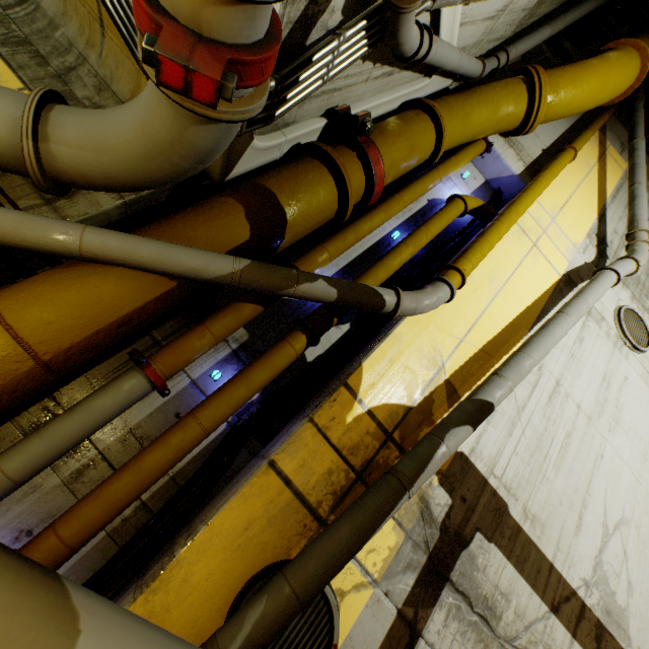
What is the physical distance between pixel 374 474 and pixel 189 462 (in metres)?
1.59

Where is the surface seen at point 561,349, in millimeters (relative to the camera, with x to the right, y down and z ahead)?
(3269, 343, 4480)

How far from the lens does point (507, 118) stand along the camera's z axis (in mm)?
5156

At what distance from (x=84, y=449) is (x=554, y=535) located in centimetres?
454

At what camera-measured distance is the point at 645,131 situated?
363 inches

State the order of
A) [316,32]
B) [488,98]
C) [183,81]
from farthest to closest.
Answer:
1. [488,98]
2. [316,32]
3. [183,81]

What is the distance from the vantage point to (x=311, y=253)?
339 centimetres

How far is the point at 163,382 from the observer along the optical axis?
249cm

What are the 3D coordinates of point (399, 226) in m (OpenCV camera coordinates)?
(1.06, -1.40, 4.63)

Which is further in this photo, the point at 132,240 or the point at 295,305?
the point at 295,305

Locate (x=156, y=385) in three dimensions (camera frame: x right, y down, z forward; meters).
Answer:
(-1.27, 0.46, 2.46)

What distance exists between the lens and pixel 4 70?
106 inches

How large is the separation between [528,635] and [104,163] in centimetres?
511

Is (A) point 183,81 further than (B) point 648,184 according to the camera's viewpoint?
No

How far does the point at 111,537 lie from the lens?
2.38 m

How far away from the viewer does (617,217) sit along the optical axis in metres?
6.59

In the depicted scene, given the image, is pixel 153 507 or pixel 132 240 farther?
pixel 153 507

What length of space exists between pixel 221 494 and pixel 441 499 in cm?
199

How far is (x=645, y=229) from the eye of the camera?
17.4 ft

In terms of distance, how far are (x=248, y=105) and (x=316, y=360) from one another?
2365mm

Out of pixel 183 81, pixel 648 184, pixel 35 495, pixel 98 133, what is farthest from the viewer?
pixel 648 184

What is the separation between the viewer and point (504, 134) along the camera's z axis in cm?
581

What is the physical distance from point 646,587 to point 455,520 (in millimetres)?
2805
